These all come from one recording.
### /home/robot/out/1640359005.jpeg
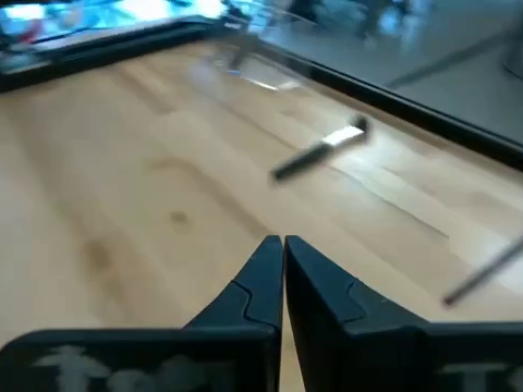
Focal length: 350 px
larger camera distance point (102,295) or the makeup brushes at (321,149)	The makeup brushes at (321,149).
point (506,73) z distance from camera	97.0 inches.
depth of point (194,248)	10.5 inches.
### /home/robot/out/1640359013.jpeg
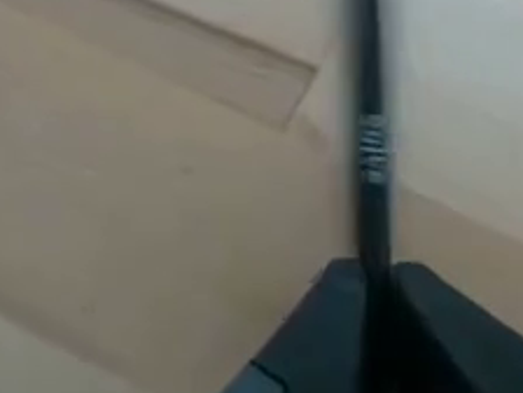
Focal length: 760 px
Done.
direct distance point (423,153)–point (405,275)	0.8 inches.
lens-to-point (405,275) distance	3.9 inches.
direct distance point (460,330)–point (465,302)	0.4 inches.
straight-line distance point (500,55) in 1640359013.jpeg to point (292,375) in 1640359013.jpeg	2.7 inches.
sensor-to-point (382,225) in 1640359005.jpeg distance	11.1 inches.
